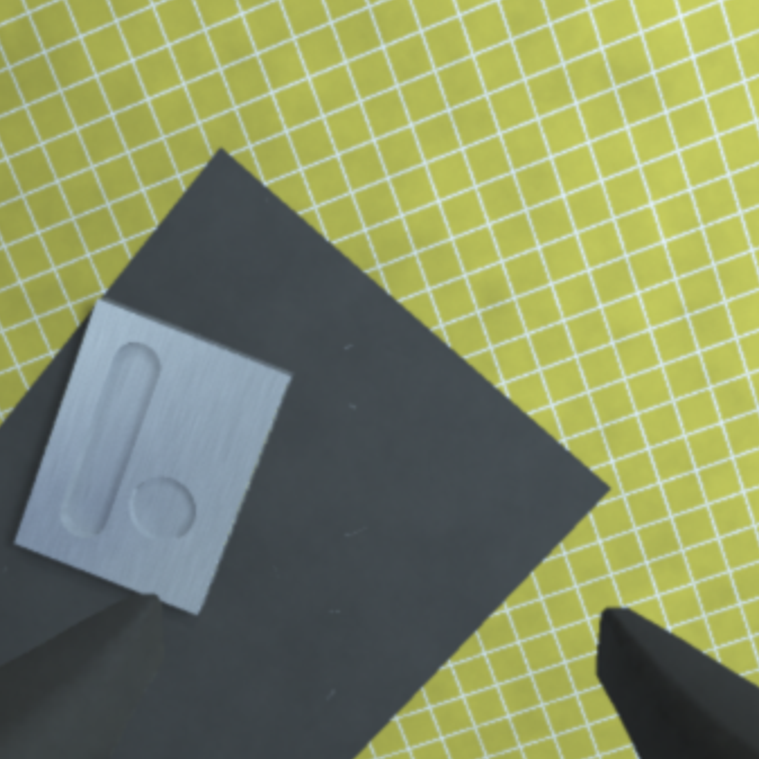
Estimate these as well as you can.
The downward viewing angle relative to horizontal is 83 degrees.
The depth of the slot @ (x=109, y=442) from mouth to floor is 1.2 cm.
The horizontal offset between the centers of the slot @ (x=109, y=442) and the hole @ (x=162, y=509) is 5.9 cm.
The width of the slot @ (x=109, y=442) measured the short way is 3.3 cm.
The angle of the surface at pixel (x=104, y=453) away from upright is 90 degrees.
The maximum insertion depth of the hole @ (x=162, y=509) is 0.8 cm.
